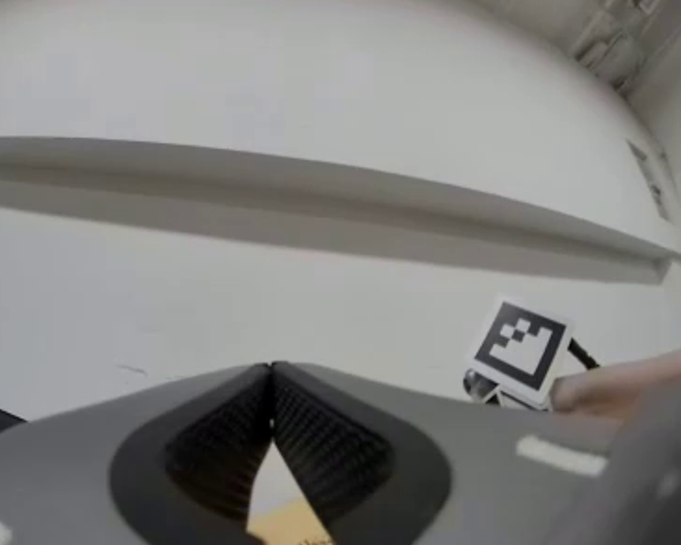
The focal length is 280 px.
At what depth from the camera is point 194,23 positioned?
611 millimetres

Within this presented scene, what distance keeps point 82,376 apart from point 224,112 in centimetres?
71.3

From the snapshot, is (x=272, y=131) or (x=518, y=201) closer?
(x=272, y=131)

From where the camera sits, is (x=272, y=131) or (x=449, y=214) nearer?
(x=272, y=131)

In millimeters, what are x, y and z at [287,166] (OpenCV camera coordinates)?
(-113, -241, 598)

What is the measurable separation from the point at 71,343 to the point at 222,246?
17.31 inches

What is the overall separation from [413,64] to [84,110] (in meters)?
1.038

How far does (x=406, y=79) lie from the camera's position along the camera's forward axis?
786mm

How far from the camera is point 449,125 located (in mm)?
771

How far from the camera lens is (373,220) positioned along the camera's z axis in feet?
2.569

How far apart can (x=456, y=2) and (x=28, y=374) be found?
98.15 inches

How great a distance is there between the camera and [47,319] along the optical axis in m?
0.438

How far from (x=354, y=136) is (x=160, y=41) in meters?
0.675

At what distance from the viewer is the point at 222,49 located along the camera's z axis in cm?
60.9

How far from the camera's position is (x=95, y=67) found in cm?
46.5

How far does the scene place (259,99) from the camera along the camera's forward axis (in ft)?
1.940

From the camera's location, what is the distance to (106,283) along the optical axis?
51.3 centimetres

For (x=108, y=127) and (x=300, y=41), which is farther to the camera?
(x=300, y=41)

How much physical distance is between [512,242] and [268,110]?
88.3 centimetres

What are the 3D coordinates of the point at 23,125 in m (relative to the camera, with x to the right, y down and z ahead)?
(-0.799, -0.366, 0.359)

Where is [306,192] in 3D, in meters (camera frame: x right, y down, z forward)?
(-0.086, -0.211, 0.717)
